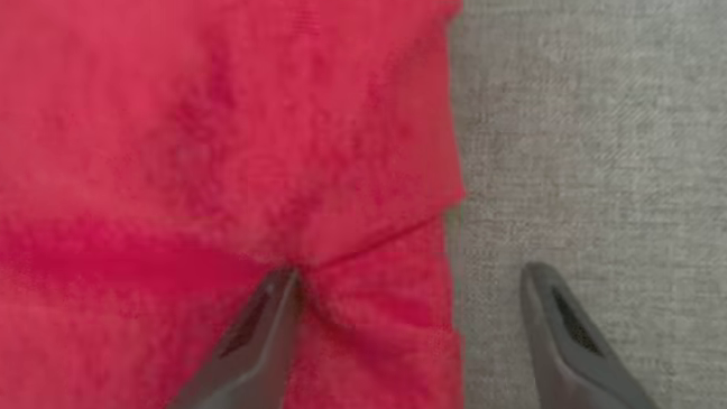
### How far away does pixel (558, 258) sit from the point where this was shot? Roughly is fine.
10 cm.

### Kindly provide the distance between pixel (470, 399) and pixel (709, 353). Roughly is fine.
4 cm.

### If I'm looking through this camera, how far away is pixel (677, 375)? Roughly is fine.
9 cm.

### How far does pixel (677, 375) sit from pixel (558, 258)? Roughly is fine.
3 cm.

